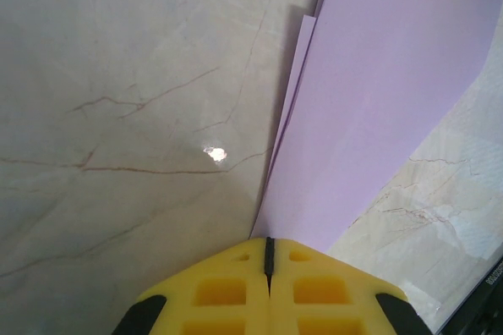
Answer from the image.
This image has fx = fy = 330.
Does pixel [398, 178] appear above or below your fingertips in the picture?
above
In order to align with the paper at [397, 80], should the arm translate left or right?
right
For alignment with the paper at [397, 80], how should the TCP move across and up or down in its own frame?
right: 4.3 cm, then up: 4.0 cm
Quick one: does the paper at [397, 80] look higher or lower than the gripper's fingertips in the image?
higher
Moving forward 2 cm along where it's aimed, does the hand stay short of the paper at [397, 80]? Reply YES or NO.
YES
